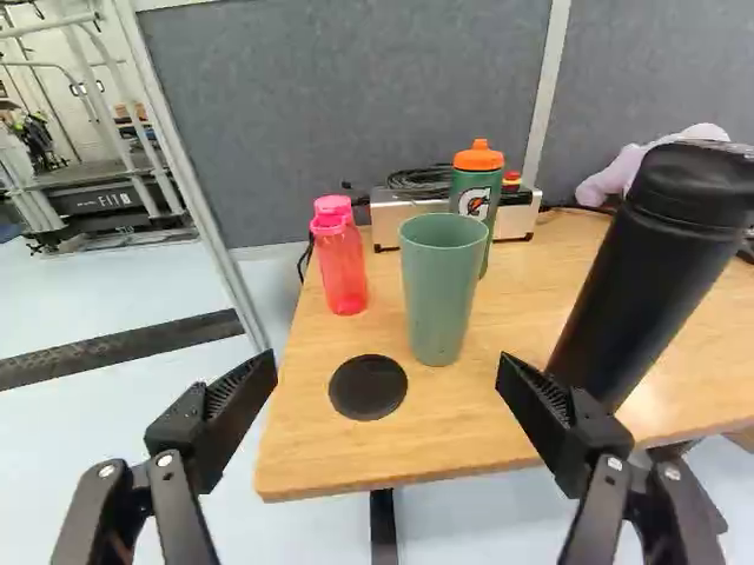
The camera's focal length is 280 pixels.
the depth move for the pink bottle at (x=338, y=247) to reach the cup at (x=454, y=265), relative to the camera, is closer
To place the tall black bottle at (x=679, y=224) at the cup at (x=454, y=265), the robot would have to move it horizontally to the left in the image.
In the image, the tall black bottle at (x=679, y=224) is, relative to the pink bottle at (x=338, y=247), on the right.
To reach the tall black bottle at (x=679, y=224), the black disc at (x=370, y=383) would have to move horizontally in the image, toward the right.
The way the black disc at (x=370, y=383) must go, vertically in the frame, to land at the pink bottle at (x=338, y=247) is up.
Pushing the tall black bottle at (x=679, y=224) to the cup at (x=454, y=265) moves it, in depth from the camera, farther
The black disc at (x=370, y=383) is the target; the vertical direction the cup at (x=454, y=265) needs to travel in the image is down.
